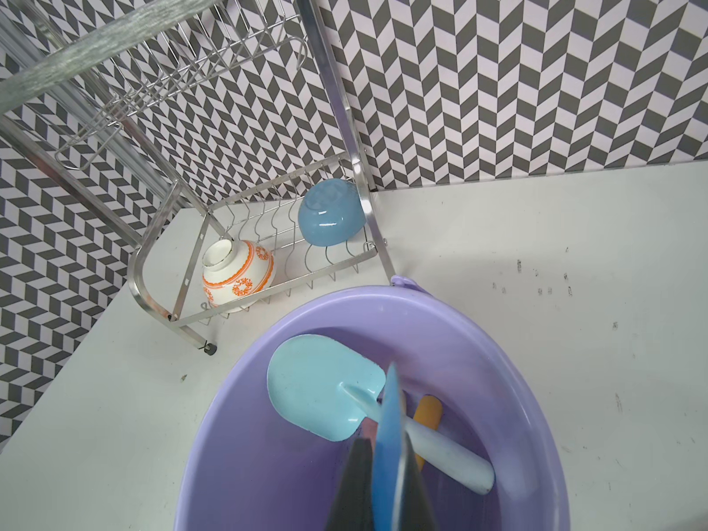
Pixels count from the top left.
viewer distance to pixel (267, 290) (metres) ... 0.395
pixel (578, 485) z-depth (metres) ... 0.243
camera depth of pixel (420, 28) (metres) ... 0.380
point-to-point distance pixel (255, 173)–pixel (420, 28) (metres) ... 0.396
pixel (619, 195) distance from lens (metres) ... 0.388
